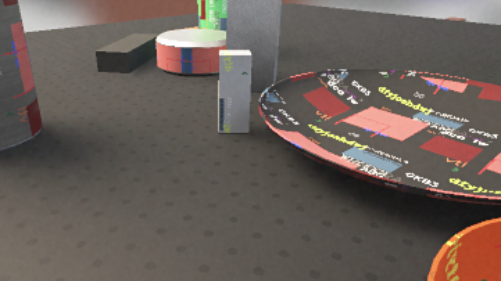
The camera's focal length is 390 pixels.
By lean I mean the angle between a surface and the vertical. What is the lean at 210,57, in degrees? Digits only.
0
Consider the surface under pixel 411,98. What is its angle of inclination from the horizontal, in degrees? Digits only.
23
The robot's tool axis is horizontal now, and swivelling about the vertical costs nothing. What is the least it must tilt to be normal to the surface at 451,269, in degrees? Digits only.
11
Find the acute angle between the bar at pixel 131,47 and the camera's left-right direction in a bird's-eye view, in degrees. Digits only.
83
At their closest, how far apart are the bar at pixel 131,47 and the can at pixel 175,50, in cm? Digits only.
2.0
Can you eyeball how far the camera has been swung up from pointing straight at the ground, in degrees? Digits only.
65
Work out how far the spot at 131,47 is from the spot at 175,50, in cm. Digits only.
6.2
